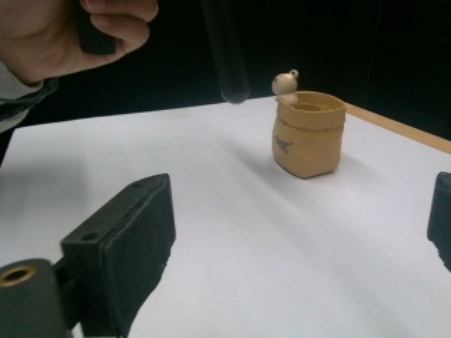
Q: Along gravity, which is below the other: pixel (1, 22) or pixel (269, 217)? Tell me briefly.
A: It's pixel (269, 217).
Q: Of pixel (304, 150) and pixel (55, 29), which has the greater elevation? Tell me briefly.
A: Pixel (55, 29) is higher.
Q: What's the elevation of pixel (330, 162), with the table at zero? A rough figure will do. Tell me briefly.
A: It's 2 centimeters up.
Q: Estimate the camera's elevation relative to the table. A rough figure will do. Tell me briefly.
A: The camera is at 17 centimeters.
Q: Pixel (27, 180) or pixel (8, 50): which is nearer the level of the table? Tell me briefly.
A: It's pixel (27, 180).
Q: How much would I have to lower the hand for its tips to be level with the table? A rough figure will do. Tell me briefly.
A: The drop is 11 centimeters.
